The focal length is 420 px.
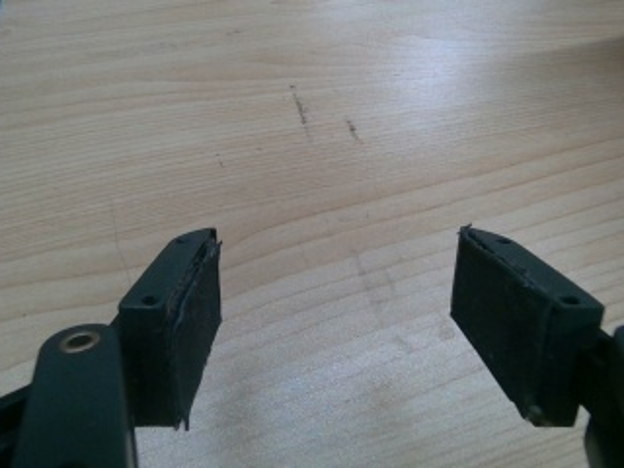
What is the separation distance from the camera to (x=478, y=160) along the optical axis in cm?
21.9

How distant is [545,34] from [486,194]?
157mm

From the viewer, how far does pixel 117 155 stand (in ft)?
0.658

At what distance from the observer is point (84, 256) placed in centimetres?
16.8

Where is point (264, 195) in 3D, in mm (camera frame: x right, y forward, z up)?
(-22, 196, 18)

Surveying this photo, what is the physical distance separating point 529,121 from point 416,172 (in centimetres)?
8.0

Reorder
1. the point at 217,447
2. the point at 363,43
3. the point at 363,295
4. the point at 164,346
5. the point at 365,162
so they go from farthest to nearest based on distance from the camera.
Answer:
1. the point at 363,43
2. the point at 365,162
3. the point at 363,295
4. the point at 217,447
5. the point at 164,346

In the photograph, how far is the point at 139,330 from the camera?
68 millimetres

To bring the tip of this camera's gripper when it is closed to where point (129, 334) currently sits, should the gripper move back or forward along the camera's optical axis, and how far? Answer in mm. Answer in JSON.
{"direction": "back", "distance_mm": 46}

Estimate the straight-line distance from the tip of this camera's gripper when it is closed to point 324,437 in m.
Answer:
0.068

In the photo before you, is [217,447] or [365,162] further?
[365,162]

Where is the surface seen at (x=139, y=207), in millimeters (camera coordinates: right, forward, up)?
(-77, 185, 12)

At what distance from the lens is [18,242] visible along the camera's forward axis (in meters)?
0.168

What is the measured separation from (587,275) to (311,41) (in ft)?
0.652

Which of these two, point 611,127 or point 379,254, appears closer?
point 379,254

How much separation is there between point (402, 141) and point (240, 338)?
0.131 m

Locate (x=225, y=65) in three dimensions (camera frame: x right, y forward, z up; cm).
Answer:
(-5.1, 24.6, 9.9)

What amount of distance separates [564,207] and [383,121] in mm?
98

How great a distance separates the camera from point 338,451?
14.1cm

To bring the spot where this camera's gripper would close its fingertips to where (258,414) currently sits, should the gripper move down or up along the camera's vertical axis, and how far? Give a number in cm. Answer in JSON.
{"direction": "down", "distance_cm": 5.4}

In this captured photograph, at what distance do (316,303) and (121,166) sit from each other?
113 millimetres

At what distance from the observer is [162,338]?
2.70 inches

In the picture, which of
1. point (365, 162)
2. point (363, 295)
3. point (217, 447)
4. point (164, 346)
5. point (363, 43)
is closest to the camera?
point (164, 346)

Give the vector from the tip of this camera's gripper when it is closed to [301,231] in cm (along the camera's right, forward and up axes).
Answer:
(-0.9, 7.3, 0.9)

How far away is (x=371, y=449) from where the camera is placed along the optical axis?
142 mm

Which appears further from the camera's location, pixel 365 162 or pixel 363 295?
pixel 365 162

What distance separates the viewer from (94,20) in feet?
0.867
